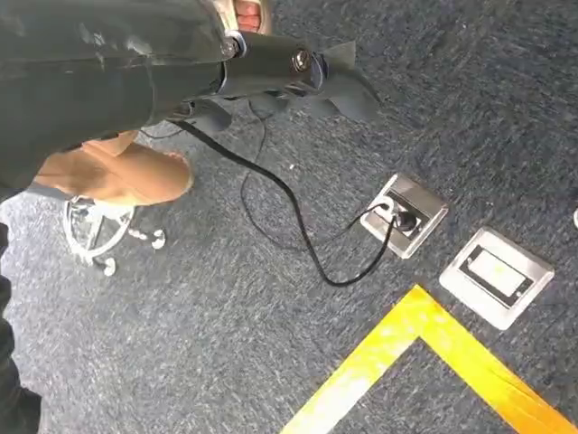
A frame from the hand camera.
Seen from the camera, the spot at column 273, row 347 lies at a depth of 79.4 centimetres.
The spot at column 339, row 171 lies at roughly 79.7 centimetres from the camera.
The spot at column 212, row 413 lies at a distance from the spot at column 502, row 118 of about 81.6 centimetres.
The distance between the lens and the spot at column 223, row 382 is 84.1 centimetres.
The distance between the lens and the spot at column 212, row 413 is 84.0 centimetres.
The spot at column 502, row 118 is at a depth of 64.9 centimetres.
